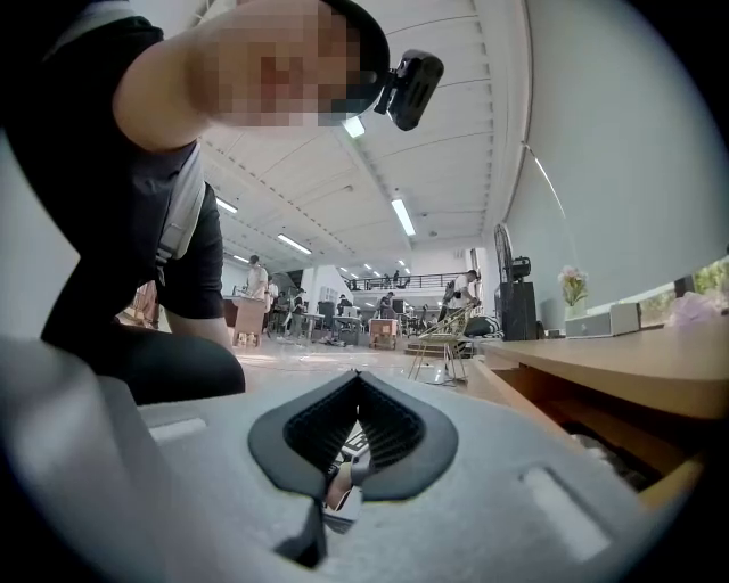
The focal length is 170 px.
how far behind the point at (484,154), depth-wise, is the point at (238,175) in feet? 1.1 ft
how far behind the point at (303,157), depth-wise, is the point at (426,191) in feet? 2.1 ft
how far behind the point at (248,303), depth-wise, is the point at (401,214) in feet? 3.5 ft
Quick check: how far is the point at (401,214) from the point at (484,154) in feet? 5.9 ft
